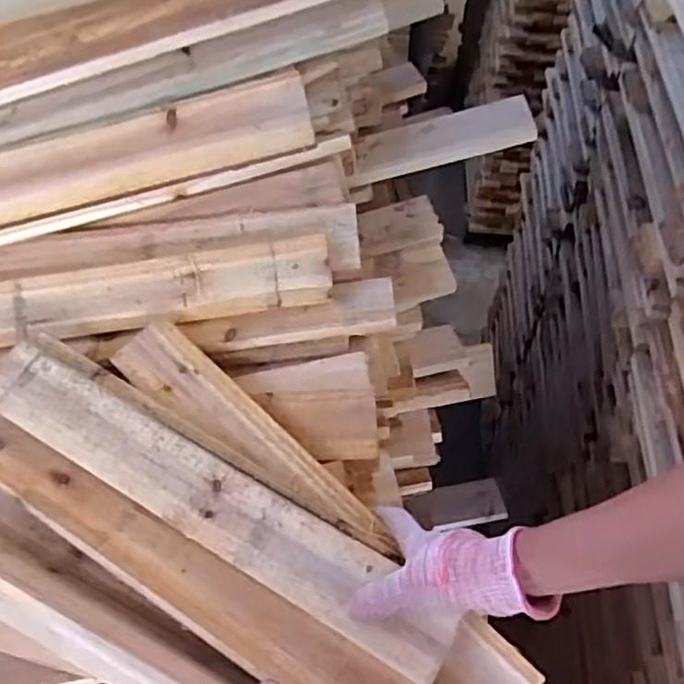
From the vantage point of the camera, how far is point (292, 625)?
0.54m

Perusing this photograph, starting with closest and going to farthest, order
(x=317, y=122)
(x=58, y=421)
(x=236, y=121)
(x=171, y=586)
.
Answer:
1. (x=171, y=586)
2. (x=58, y=421)
3. (x=236, y=121)
4. (x=317, y=122)

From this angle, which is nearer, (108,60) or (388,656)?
(388,656)

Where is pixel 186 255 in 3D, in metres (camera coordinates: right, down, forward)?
(-0.168, -0.091, 0.731)

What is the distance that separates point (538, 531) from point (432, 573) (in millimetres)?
86

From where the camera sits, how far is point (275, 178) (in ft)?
2.46

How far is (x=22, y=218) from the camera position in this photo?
72.4cm

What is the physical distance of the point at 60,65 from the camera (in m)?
0.74

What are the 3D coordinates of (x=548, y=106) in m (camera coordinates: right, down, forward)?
(0.488, -0.555, 1.647)

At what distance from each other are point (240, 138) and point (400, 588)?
465 mm

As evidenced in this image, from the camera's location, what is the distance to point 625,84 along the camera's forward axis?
111.4 centimetres

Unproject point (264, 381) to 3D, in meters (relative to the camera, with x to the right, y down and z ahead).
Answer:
(-0.081, 0.042, 0.699)

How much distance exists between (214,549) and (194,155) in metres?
0.40

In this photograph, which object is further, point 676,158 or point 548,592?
point 676,158

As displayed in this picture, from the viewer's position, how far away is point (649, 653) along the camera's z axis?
82.3 centimetres

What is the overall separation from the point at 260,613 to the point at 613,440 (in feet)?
2.04

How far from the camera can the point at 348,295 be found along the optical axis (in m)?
0.73

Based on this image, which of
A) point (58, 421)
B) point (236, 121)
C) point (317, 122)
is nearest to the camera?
point (58, 421)

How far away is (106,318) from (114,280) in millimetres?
43

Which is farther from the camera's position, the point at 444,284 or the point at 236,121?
the point at 444,284

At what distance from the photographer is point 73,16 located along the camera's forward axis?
0.72 m

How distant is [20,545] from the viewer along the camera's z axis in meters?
0.60

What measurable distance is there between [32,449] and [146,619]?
7.85 inches
